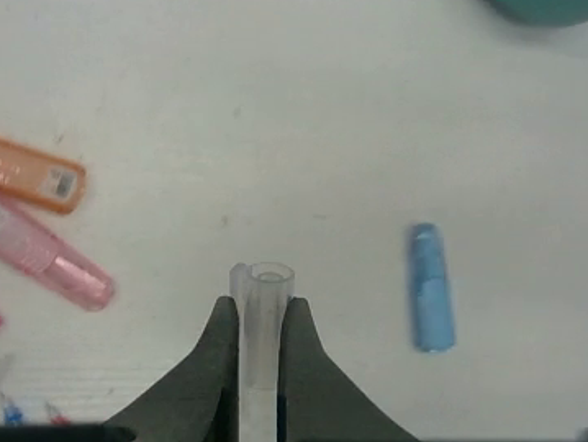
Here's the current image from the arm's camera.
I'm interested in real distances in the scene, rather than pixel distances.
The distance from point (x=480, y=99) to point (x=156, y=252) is 25.1 centimetres.
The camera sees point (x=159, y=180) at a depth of 35.5 centimetres.
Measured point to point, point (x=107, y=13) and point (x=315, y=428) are 32.0 centimetres apart.
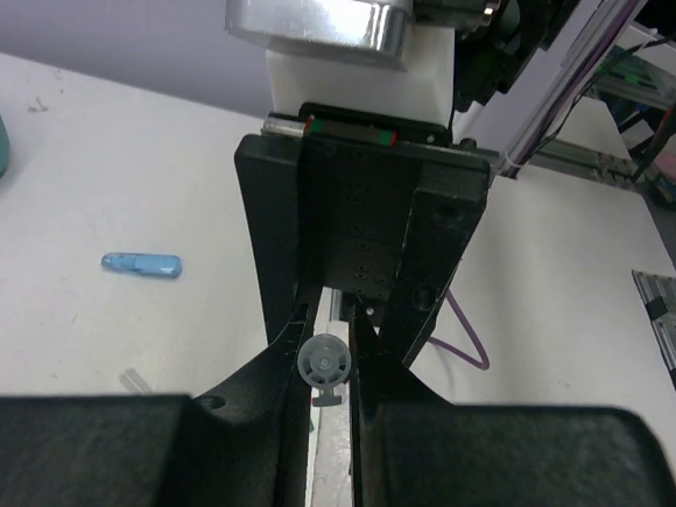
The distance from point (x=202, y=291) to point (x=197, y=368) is 9.5 centimetres.
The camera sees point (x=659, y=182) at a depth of 261.0 centimetres.
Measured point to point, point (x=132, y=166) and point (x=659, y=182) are 296.5 centimetres apart.
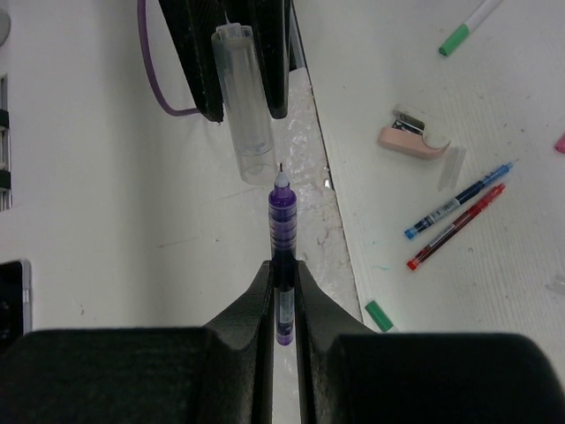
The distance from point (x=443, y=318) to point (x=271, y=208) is 27.8 centimetres.
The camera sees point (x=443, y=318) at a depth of 32.6 centimetres.
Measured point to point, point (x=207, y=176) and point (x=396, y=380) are 41.7 centimetres apart.
